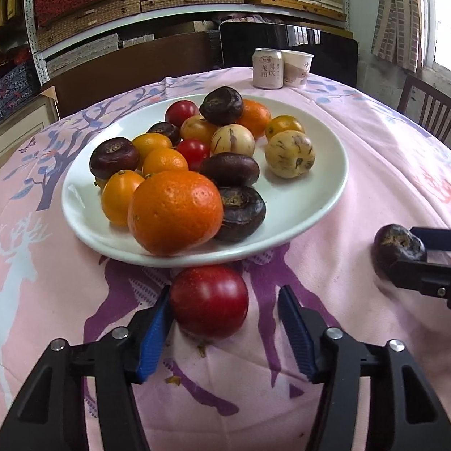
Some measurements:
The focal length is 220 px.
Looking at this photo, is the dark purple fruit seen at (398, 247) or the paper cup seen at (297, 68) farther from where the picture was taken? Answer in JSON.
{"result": "paper cup"}
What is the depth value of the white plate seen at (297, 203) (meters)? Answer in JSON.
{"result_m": 0.159}
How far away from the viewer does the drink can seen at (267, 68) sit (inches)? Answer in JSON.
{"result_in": 13.7}
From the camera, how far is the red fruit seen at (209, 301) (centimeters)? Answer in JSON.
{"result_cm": 9.3}
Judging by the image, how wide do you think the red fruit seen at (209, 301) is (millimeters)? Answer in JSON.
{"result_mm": 37}
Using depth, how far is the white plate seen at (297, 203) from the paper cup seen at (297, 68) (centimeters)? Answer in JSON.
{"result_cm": 39.2}
